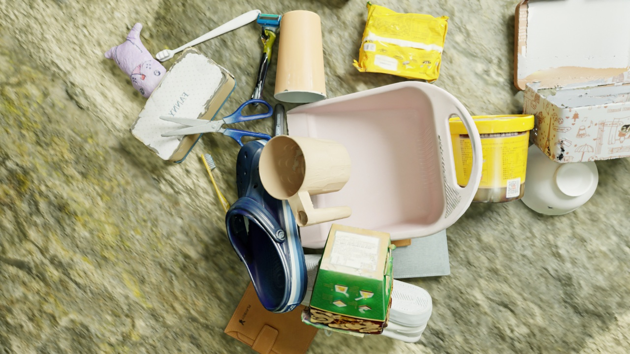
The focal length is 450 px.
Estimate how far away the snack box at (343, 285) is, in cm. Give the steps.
Edges: (361, 228), (343, 330)
Actual span across the view ≈ 13.7 cm
Apparent span = √((361 - 343)² + (330 - 228)²) = 104 px
Distance from the camera = focal length × actual span / apparent span = 450 × 13.7 / 104 = 59.3 cm
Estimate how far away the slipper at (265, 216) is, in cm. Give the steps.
Edges: (240, 149), (297, 306)
Actual span across the view ≈ 23.6 cm
Apparent span = √((297 - 240)² + (306 - 149)²) = 167 px
Distance from the camera = focal length × actual span / apparent span = 450 × 23.6 / 167 = 63.6 cm
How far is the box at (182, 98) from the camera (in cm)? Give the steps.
Edges: (214, 61), (151, 150)
Actual span across the view ≈ 16.8 cm
Apparent span = √((214 - 151)² + (150 - 61)²) = 109 px
Distance from the camera = focal length × actual span / apparent span = 450 × 16.8 / 109 = 69.4 cm
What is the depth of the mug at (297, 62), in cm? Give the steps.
Edges: (300, 10), (299, 102)
Actual span across the view ≈ 13.8 cm
Apparent span = √((300 - 299)² + (102 - 10)²) = 92 px
Distance from the camera = focal length × actual span / apparent span = 450 × 13.8 / 92 = 67.5 cm
